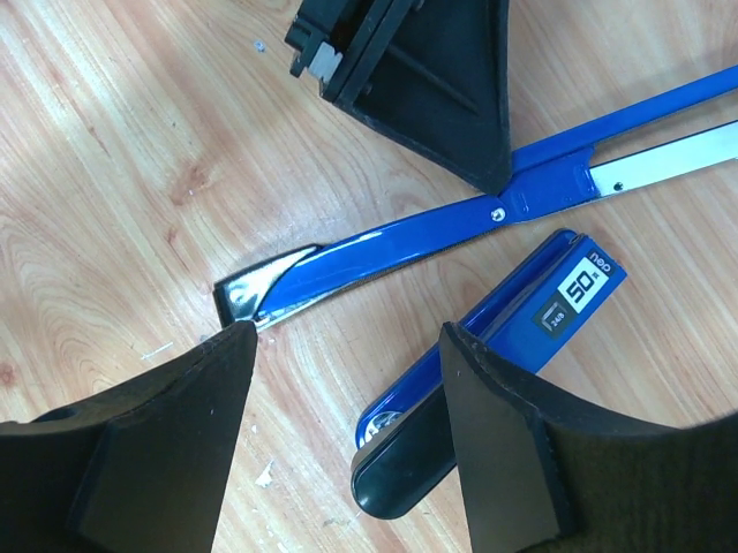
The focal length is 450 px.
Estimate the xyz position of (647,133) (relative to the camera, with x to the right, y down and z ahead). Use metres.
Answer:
(0.130, -0.065, 0.205)

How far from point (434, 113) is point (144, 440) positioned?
13.7cm

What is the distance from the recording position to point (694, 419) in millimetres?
211

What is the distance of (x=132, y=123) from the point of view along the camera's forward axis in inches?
9.77

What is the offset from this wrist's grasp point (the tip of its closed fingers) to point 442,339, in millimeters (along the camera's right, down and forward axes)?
(32, 2, 2)

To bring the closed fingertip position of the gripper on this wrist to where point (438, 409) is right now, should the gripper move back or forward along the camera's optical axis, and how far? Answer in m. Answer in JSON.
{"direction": "forward", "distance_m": 0.021}

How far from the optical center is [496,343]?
179mm

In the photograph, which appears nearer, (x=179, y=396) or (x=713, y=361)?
(x=179, y=396)

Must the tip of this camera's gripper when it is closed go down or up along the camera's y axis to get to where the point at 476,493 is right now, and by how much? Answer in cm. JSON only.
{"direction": "down", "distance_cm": 3.1}

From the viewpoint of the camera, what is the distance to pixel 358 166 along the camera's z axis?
0.23m

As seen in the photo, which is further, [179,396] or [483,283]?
[483,283]

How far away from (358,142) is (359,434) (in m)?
0.15

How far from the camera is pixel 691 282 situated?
207mm

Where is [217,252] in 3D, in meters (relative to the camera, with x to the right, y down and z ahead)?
(-0.081, -0.011, 0.245)

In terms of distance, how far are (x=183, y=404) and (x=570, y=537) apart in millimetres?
73

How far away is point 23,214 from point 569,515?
1.033ft

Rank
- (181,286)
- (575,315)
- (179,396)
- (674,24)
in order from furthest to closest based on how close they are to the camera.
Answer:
1. (181,286)
2. (674,24)
3. (575,315)
4. (179,396)

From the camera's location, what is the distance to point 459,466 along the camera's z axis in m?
0.12

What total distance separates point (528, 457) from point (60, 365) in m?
0.29

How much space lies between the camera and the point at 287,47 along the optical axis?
231 mm

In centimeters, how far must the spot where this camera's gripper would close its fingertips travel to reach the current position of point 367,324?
8.5

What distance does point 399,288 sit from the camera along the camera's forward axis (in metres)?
0.23

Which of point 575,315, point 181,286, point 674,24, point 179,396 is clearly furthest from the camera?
point 181,286

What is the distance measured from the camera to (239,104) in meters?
0.24

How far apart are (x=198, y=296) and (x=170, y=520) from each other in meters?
0.18

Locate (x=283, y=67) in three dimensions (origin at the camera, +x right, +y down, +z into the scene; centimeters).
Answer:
(-4.3, -10.7, 23.2)
